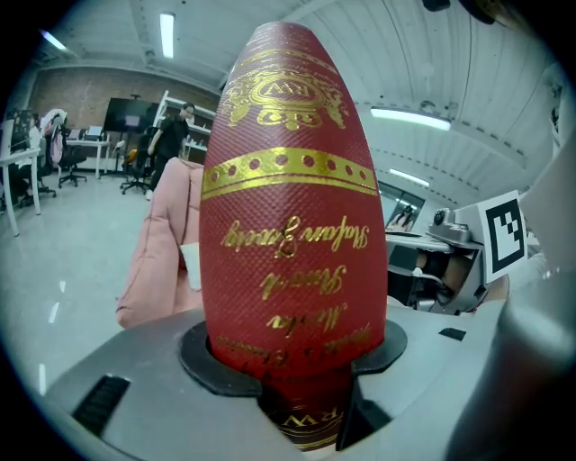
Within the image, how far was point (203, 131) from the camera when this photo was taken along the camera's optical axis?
7.852ft

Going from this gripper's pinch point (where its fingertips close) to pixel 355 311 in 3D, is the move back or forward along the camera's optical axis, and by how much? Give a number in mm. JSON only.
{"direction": "back", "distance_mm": 65}

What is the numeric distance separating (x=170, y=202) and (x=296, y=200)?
0.651 metres

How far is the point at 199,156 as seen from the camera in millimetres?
2647

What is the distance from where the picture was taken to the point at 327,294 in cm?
4.2

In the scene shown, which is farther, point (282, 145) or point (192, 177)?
point (192, 177)

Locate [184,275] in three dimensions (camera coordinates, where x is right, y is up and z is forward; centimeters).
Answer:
(-43.5, -18.5, 46.2)

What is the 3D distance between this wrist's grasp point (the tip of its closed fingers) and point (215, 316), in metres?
0.074

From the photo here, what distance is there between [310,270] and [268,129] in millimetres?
55

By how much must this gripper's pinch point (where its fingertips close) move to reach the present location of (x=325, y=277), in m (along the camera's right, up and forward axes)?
(0.004, 0.038, -0.067)

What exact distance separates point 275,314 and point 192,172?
30.72 inches

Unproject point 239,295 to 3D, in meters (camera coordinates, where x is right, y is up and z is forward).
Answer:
(-0.018, -0.024, 0.044)

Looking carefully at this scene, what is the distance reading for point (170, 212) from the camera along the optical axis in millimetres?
451

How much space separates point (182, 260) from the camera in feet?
1.604

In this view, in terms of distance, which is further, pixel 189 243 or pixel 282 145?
pixel 189 243

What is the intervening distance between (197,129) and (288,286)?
3724mm

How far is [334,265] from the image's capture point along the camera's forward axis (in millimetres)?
44

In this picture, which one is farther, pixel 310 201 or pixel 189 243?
pixel 189 243

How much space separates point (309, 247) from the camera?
43mm

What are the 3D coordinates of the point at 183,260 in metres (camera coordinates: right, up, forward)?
(-0.459, -0.132, 0.491)

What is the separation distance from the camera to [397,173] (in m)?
3.589

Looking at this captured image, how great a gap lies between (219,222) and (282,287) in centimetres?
3.4

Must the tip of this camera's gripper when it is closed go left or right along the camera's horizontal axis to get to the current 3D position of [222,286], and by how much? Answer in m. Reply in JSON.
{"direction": "left", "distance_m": 0.034}

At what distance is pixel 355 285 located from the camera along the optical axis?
4.6cm

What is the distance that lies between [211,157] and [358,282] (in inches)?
3.22
